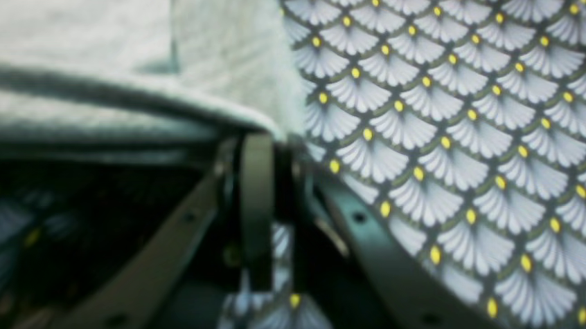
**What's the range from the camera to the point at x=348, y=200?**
3.4 inches

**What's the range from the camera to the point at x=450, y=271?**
6.1 inches

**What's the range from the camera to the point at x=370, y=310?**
2.5 inches

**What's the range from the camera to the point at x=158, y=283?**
2.5 inches

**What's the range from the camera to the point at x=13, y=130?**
4.9 inches

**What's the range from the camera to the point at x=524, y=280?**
6.2 inches

